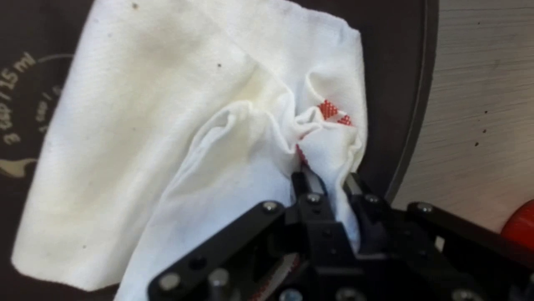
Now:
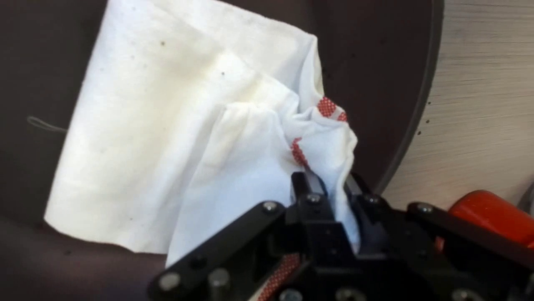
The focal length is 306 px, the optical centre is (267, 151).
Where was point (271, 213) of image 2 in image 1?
on the gripper
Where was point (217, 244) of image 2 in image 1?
on the gripper
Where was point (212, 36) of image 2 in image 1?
[277, 62]
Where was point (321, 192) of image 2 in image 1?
on the gripper
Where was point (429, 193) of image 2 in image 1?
[486, 206]
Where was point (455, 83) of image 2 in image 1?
[511, 89]
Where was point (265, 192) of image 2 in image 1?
hidden
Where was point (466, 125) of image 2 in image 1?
[522, 132]
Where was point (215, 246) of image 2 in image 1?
on the gripper
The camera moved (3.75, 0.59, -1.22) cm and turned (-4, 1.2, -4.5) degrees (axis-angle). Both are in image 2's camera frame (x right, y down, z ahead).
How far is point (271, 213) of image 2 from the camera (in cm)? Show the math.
In image 1: it moves with the camera, so can't triangulate
Depth ≈ 11.8 cm
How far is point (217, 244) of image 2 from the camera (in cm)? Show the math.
In image 1: it moves with the camera, so can't triangulate
Depth ≈ 10.1 cm
